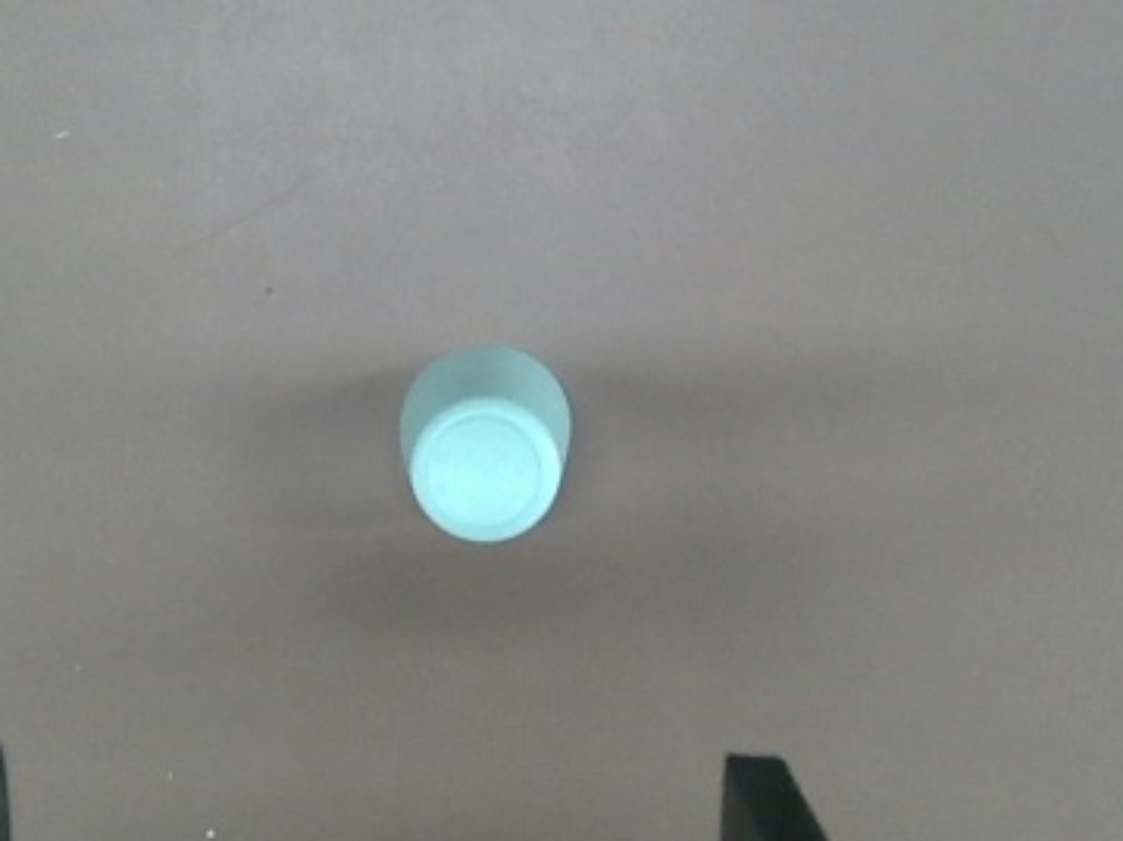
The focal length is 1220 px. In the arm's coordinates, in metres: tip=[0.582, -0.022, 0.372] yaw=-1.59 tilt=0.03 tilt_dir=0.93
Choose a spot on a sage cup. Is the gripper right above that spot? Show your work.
Sage cup: pixel (486, 442)
Spot straight below the gripper: (441, 426)
Gap right in the image ~ 0.017 m
Gap up in the image ~ -0.007 m
Image right, in the arm's axes = (cos(yaw), sin(yaw)) = (cos(-1.59), sin(-1.59)) = (-0.019, -1.000)
Image up, in the arm's axes = (-sin(yaw), cos(yaw)) = (1.000, -0.019)
Move = gap right * image right + gap up * image up = 0.017 * (-0.019, -1.000) + (-0.007) * (1.000, -0.019) = (-0.007, -0.017) m
Goal = tip + move = (0.582, -0.022) + (-0.007, -0.017) = (0.575, -0.039) m
Distance to move = sqrt((-0.007)**2 + (-0.017)**2) = 0.018 m
Lined up (within 0.02 m)? 0.018 < 0.02, so yes
